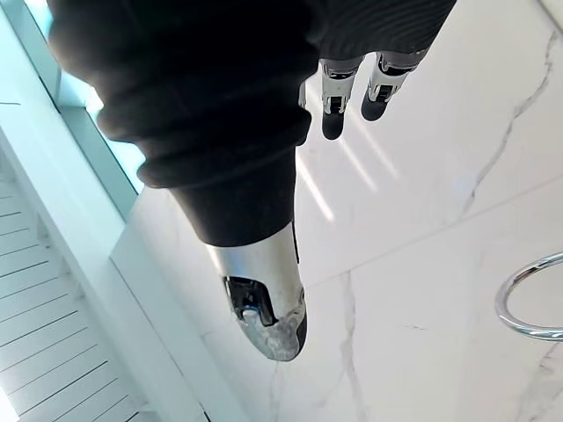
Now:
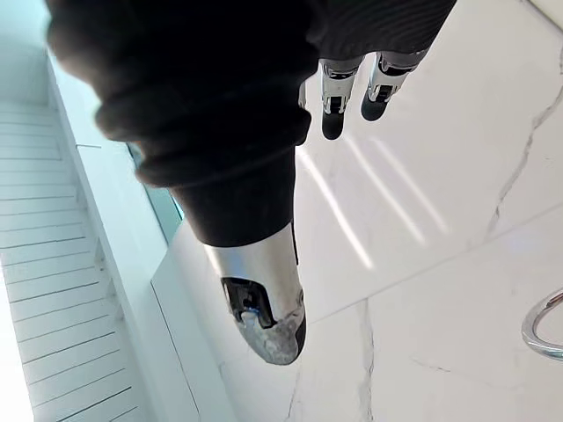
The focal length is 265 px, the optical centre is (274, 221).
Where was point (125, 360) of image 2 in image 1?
[95, 337]
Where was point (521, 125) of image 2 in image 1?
[504, 113]
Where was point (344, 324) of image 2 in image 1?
[325, 293]
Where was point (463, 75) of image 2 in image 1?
[455, 54]
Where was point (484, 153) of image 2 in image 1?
[467, 138]
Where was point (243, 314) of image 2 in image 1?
on the gripper
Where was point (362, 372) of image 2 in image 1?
[342, 331]
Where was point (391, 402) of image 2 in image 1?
[366, 353]
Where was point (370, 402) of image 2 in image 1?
[348, 354]
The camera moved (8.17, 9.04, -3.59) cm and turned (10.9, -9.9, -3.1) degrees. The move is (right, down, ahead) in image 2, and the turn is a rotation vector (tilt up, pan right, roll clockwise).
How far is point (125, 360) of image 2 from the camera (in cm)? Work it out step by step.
Same point in image 1: (95, 337)
Lens distortion: small
With the camera's turn undone = (95, 337) rotated by (-10.9, 9.9, 3.1) degrees = (135, 378)
Parallax in y = 378 − 360 = 18 px
Pixels from centre = 378 − 221 = 157 px
Depth = (focal length × move down − pixels from centre × move ahead) ÷ parallax = (265 × 9.04 − 157 × (-3.59)) ÷ 18 = (2395.6 − (-563.63)) ÷ 18 = 2959.23 ÷ 18 = 164.4 cm
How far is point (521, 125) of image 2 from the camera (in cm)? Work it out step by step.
Same point in image 1: (504, 113)
Lens distortion: small
With the camera's turn undone = (504, 113) rotated by (-10.9, 9.9, 3.1) degrees = (586, 169)
Parallax in x = 586 − 521 = 65 px
Pixels from centre = 586 − 274 = 312 px
Depth = (focal length × move right − pixels from centre × move ahead) ÷ parallax = (265 × 8.17 − 312 × (-3.59)) ÷ 65 = (2165.05 − (-1120.08)) ÷ 65 = 3285.13 ÷ 65 = 50.5 cm
